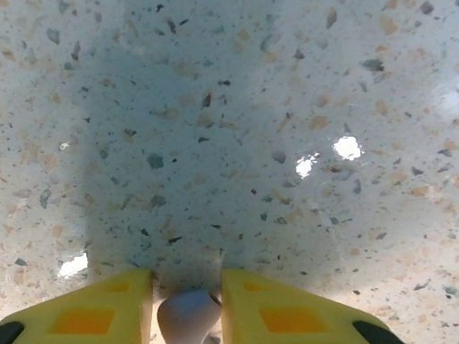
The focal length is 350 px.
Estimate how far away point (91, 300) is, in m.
0.073
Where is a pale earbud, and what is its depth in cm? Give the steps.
Position in the image: (188, 320)
Edges: (160, 330), (212, 327)
Apparent span = √((212 − 160)² + (330 − 327)²) = 52 px
Real span ≈ 1.4 cm
Depth = focal length × real span ÷ apparent span = 350 × 1.4 ÷ 52 = 9.4 cm
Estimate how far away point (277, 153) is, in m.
0.078
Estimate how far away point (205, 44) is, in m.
0.070
